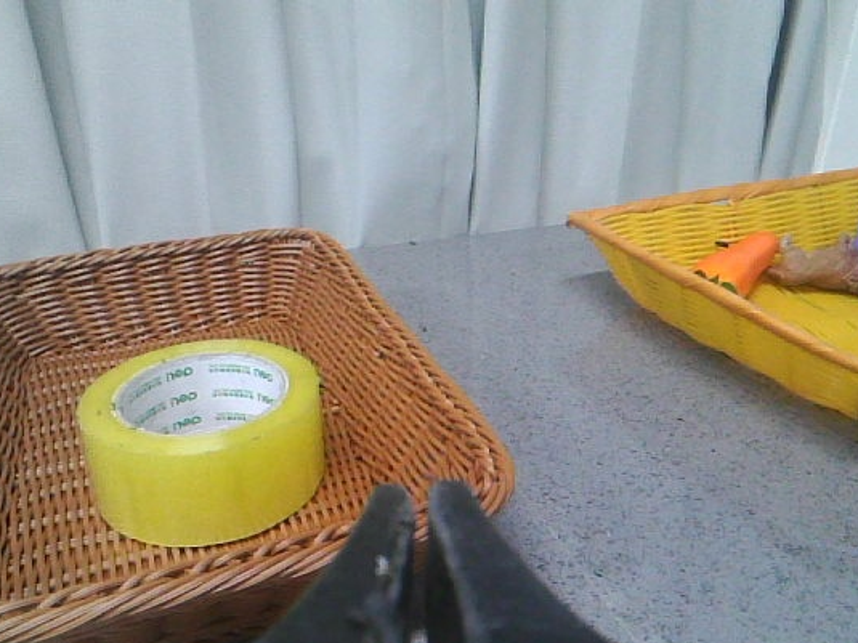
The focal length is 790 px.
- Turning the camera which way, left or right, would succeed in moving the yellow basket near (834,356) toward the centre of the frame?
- Right.
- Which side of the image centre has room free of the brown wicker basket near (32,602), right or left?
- Right.
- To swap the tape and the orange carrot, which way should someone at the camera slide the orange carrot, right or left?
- Left.
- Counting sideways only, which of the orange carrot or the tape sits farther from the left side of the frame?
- The orange carrot.
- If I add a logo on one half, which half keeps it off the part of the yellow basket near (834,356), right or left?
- Left.
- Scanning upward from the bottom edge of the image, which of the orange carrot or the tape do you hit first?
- The tape.
